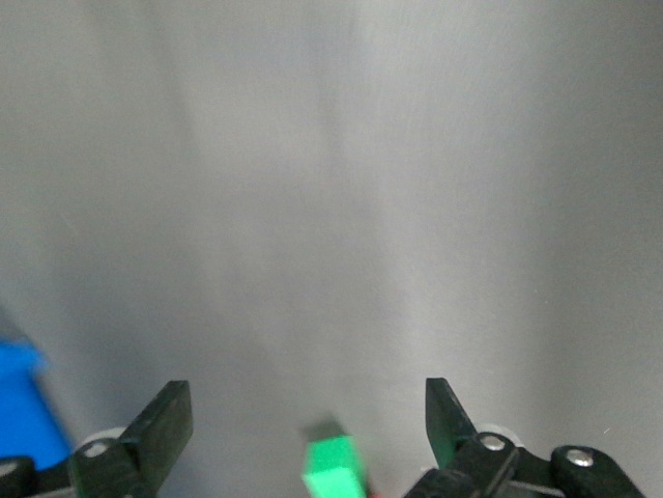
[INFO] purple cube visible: No.
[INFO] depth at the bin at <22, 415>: 32.1 cm.
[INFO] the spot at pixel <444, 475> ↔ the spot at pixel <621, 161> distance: 25.9 cm.
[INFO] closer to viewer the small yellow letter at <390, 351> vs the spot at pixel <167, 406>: Small yellow letter not found.
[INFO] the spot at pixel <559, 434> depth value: 32.4 cm.
